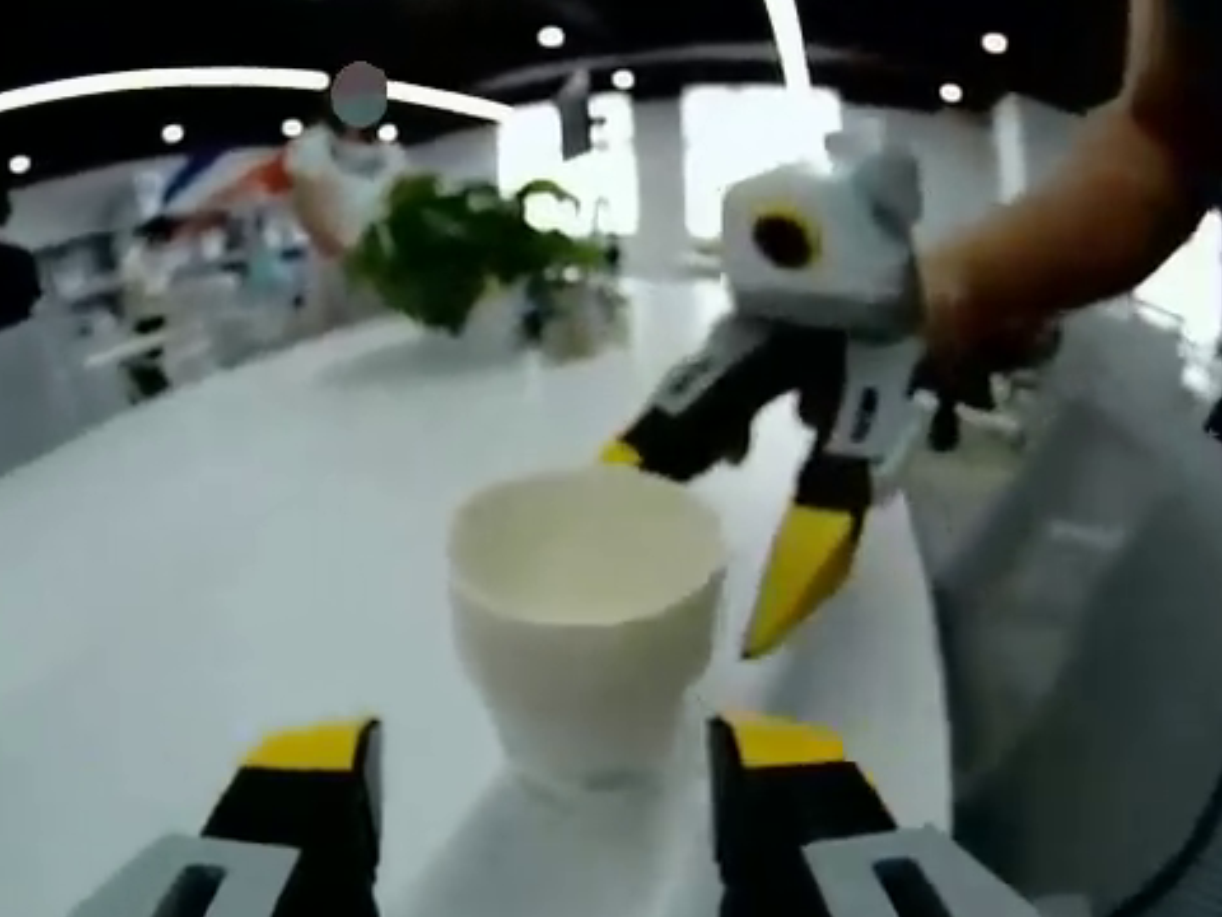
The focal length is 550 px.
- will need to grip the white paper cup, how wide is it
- 6.5 centimeters
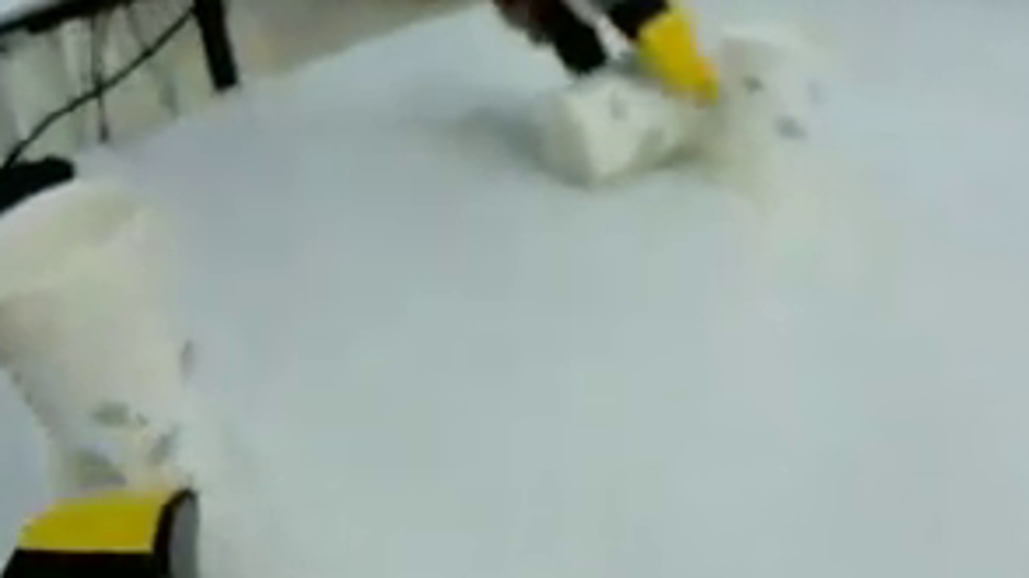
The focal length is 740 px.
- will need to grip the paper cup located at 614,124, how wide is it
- 5.5 centimeters
